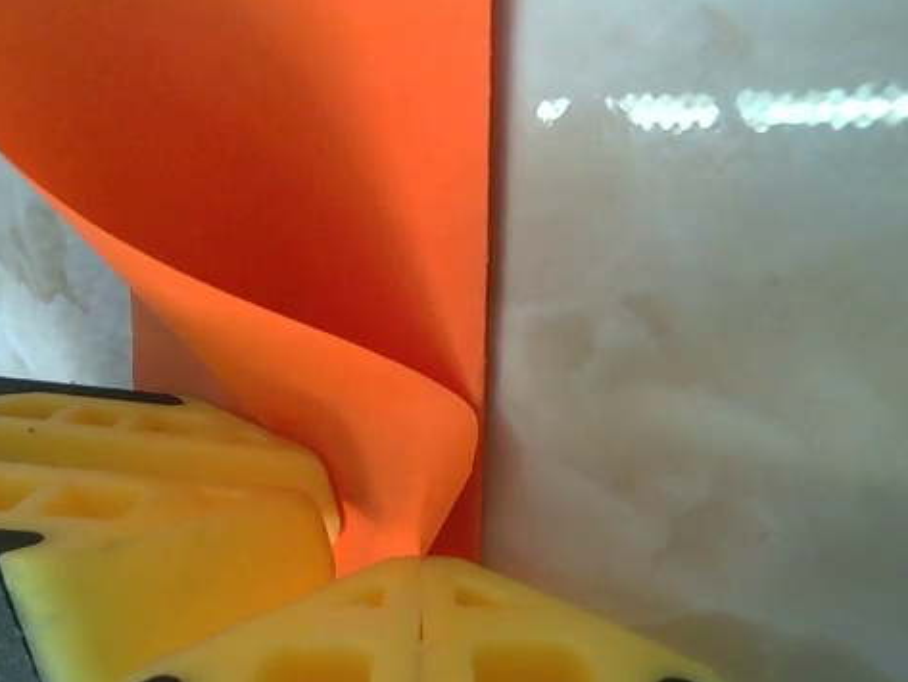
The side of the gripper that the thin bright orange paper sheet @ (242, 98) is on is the left.
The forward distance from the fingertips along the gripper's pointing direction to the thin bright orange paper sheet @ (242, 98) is 1.2 inches.
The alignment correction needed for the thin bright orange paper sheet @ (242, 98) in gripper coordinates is 0.9 inches to the left and 2.1 inches up.
